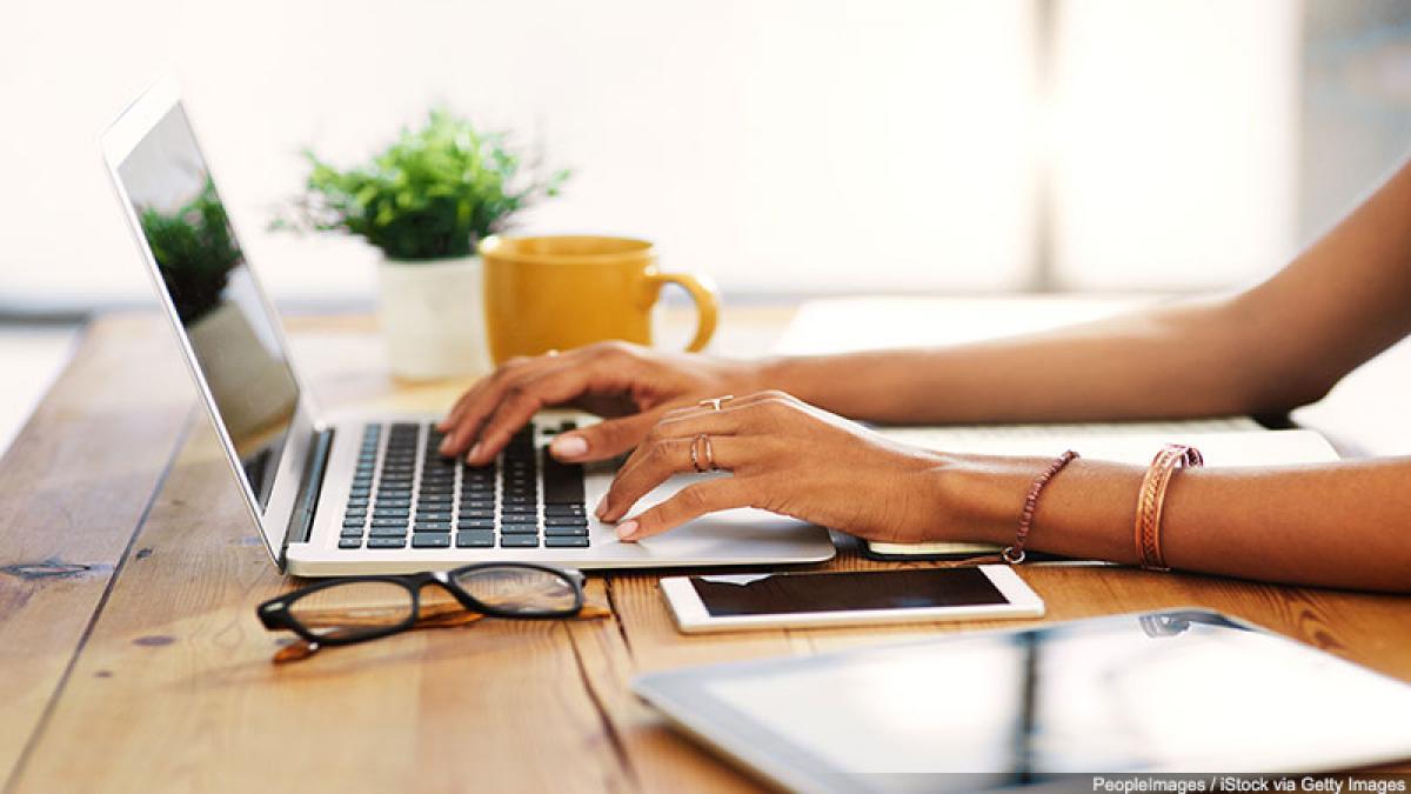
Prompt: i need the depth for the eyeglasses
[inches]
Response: 37.5 inches

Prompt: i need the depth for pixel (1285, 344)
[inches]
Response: 48.9 inches

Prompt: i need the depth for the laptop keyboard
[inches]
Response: 43.5 inches

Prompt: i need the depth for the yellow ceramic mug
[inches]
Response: 52.1 inches

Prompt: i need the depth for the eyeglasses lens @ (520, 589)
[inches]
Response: 38.3 inches

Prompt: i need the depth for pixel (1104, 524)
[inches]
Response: 39.7 inches

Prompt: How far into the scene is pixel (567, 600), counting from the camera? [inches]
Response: 38.2 inches

